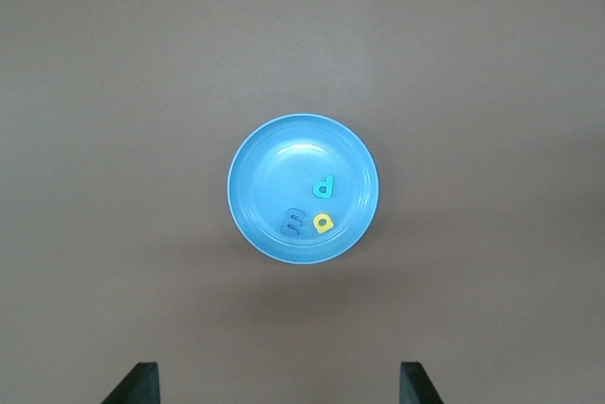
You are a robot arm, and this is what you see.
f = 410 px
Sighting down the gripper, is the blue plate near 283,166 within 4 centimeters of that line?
nope

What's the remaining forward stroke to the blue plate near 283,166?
39.4 centimeters

